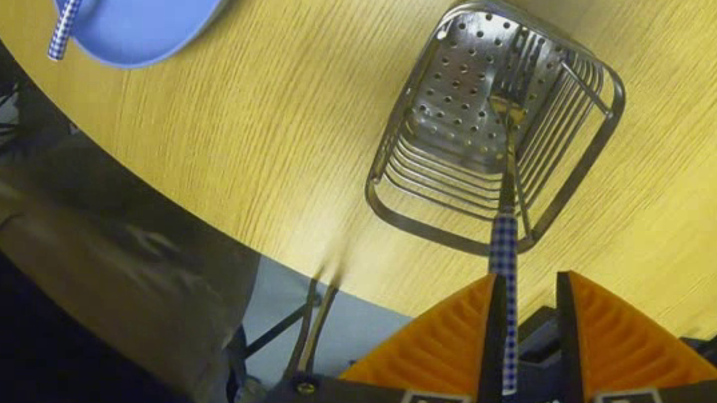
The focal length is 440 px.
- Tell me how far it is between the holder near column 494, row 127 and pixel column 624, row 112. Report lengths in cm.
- 8.0 cm
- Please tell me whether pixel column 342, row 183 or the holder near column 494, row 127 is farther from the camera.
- pixel column 342, row 183
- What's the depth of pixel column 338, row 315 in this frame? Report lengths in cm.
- 138.9 cm
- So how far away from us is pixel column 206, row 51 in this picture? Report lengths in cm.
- 26.7 cm
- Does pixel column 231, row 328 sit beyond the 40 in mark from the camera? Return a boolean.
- false
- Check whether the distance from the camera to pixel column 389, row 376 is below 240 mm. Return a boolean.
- true
